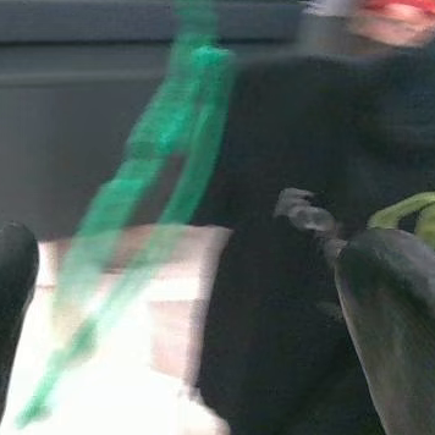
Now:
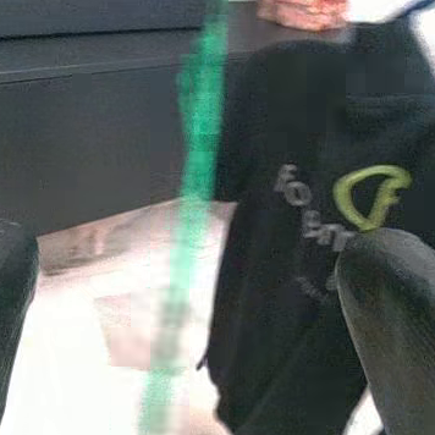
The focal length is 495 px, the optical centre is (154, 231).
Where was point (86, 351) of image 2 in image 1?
[130, 350]
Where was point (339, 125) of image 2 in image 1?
[367, 148]
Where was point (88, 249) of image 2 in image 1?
[145, 252]
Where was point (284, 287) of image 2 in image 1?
[306, 312]
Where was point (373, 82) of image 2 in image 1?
[404, 106]
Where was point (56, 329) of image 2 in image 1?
[106, 325]
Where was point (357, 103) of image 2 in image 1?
[386, 127]
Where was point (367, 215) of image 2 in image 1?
hidden
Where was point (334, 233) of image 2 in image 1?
hidden
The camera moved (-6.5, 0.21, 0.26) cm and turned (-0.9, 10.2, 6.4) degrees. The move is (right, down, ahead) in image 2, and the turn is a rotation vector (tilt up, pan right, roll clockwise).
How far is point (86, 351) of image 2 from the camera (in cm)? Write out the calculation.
In image 1: (130, 350)
Lens distortion: small
Corrected for the turn = (130, 350) rotated by (0.9, -10.2, -6.4) degrees = (54, 351)
Shift in x = 54 - 86 = -32 px
Pixels from centre = 54 - 154 = -100 px
Depth = (focal length * move right - pixels from centre * move ahead) / shift = (495 * (-6.5) - (-100) * 0.26) / (-32) = (-3217.5 - (-26)) / (-32) = -3191.5 / (-32) = 99.7 cm
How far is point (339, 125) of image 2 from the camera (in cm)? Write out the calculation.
In image 1: (367, 148)
Lens distortion: small
Corrected for the turn = (367, 148) rotated by (0.9, -10.2, -6.4) degrees = (259, 128)
Shift in x = 259 - 339 = -80 px
Pixels from centre = 259 - 154 = 105 px
Depth = (focal length * move right - pixels from centre * move ahead) / shift = (495 * (-6.5) - 105 * 0.26) / (-80) = (-3217.5 - 27.3) / (-80) = -3244.8 / (-80) = 40.6 cm
